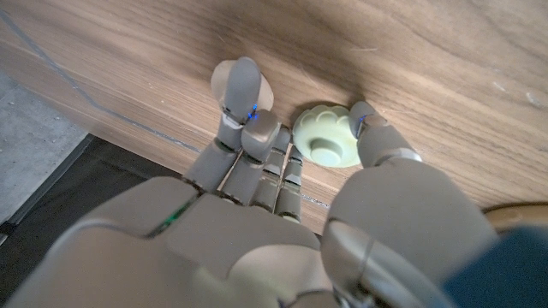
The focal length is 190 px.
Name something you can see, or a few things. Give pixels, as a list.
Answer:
- small pale green ring [326,136]

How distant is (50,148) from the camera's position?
510mm

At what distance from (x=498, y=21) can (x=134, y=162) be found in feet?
2.322

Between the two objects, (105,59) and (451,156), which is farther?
(105,59)

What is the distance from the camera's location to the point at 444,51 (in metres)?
0.081

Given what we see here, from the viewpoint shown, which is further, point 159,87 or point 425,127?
point 159,87

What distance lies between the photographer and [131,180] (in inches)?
21.51

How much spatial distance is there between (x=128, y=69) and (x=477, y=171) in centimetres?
27.9

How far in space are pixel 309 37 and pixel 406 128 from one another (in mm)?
78

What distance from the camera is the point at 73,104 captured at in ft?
0.956

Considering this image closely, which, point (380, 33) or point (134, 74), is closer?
point (380, 33)

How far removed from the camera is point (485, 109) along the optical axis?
9.4cm

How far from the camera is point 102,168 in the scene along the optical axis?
552 millimetres

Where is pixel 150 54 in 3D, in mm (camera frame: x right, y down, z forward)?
(-96, -74, 144)

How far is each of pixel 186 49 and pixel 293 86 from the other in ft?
0.250

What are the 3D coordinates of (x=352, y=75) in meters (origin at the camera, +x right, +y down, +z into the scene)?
(0.040, -0.042, 0.103)

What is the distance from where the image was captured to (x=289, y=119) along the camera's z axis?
0.142 m

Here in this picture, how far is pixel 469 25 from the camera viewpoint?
7.2 cm
